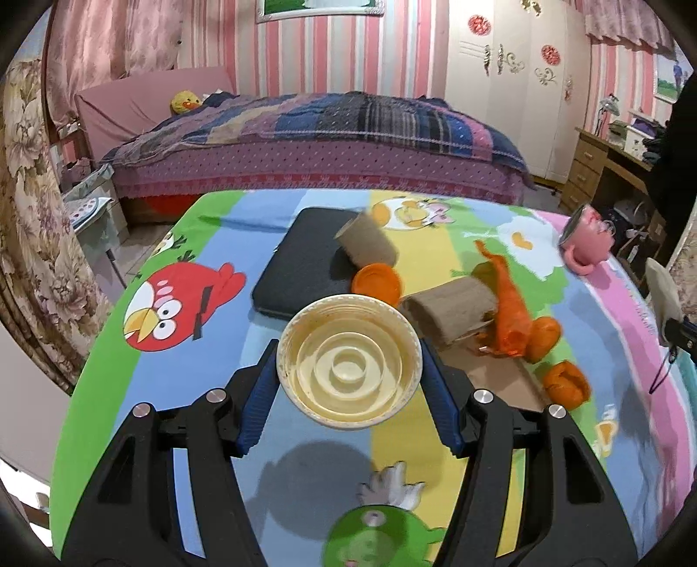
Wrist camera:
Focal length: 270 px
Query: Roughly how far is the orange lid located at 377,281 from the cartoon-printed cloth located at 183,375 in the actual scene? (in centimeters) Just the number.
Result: 16.9
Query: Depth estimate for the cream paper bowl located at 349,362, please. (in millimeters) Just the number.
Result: 111
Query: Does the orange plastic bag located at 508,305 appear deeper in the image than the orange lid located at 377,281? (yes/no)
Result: no
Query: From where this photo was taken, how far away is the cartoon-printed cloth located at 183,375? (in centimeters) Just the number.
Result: 16.5
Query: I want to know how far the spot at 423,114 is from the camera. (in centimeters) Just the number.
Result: 92.9
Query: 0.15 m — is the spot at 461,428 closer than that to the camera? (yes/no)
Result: yes
